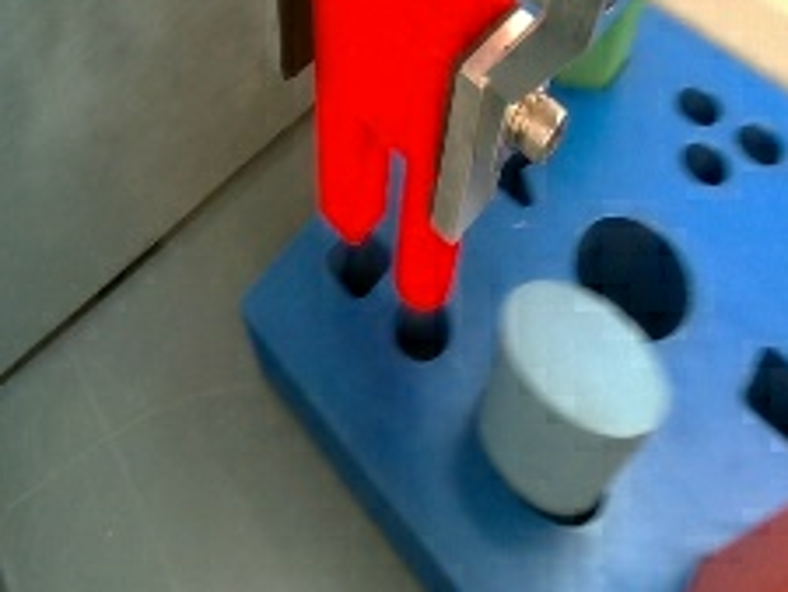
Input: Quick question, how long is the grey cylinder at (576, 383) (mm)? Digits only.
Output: 56
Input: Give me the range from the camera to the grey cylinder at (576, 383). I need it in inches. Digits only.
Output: 5.5
